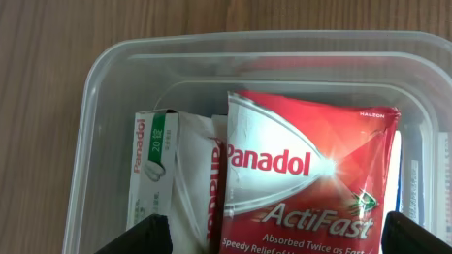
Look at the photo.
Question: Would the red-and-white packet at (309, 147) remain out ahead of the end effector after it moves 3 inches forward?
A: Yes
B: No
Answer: B: No

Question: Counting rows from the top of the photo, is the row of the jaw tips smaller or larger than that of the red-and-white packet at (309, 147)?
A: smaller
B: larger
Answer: B: larger

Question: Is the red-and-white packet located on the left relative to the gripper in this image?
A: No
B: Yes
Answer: A: No

